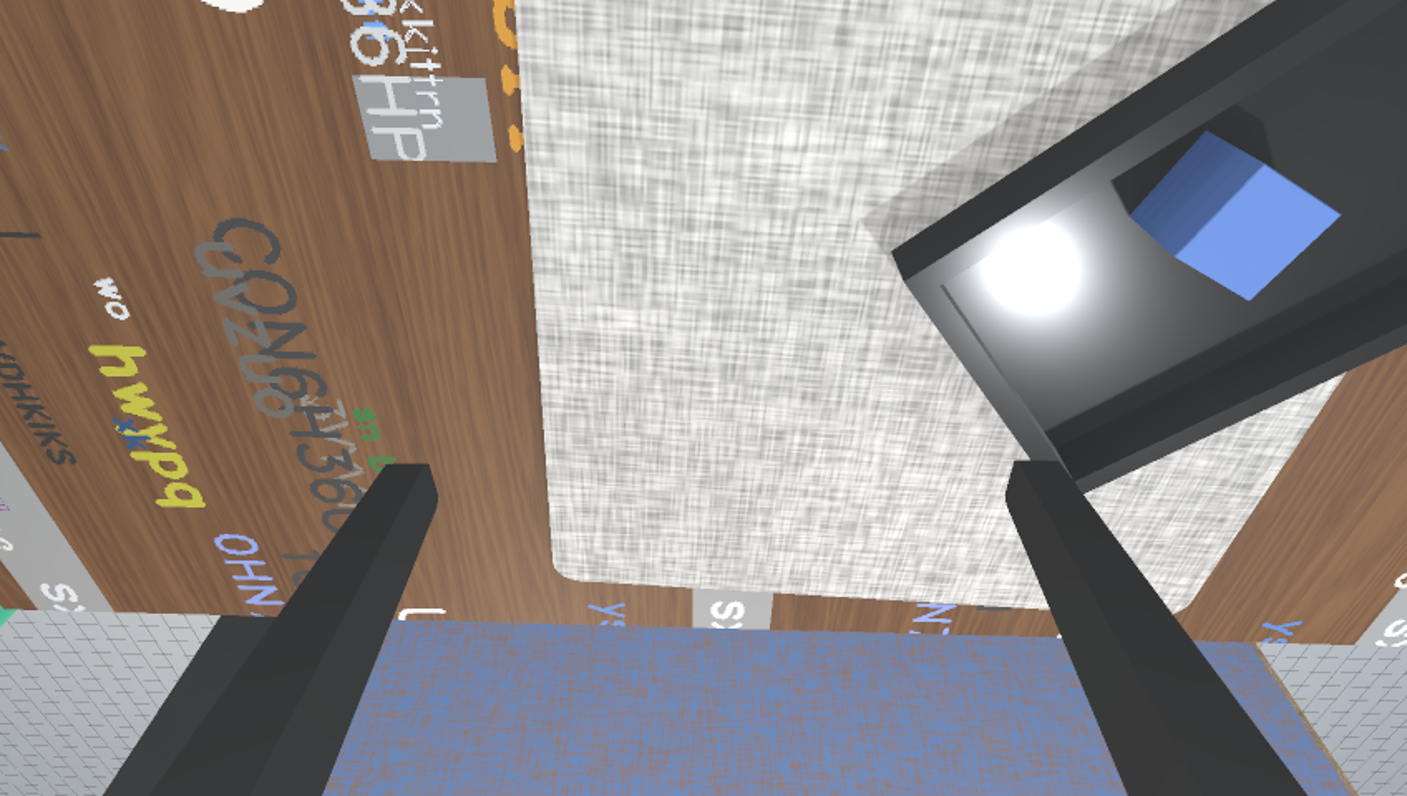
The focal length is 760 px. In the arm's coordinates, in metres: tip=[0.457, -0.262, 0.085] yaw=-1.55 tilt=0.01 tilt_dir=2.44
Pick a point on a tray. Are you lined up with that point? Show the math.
Tray: pixel (1140, 314)
Going straight down, the gripper lands at: (720, 157)
Offset right in the image ≈ 0.143 m
Offset up in the image ≈ -0.054 m
Image right, in the arm's axes = (cos(yaw), sin(yaw)) = (cos(-1.55), sin(-1.55)) = (0.021, -1.000)
Image up, in the arm's axes = (-sin(yaw), cos(yaw)) = (1.000, 0.021)
Move = offset right × image right + offset up × image up = 0.143 × (0.021, -1.000) + (-0.054) × (1.000, 0.021) = (-0.051, -0.144) m
Goal = tip + move = (0.457, -0.262) + (-0.051, -0.144) = (0.406, -0.406) m
Length of the move = √((-0.051)² + (-0.144)²) = 0.153 m
Lined up (within 0.02 m)? 0.153 ≥ 0.02, so no
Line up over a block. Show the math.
Block: pixel (1231, 216)
Going straight down, the gripper lands at: (720, 157)
Offset right in the image ≈ 0.140 m
Offset up in the image ≈ -0.006 m
Image right, in the arm's axes = (cos(yaw), sin(yaw)) = (cos(-1.55), sin(-1.55)) = (0.021, -1.000)
Image up, in the arm's axes = (-sin(yaw), cos(yaw)) = (1.000, 0.021)
Move = offset right × image right + offset up × image up = 0.140 × (0.021, -1.000) + (-0.006) × (1.000, 0.021) = (-0.003, -0.140) m
Goal = tip + move = (0.457, -0.262) + (-0.003, -0.140) = (0.454, -0.402) m
Length of the move = √((-0.003)² + (-0.140)²) = 0.140 m
Lined up before moving (within 0.02 m)? 0.140 ≥ 0.02, so no
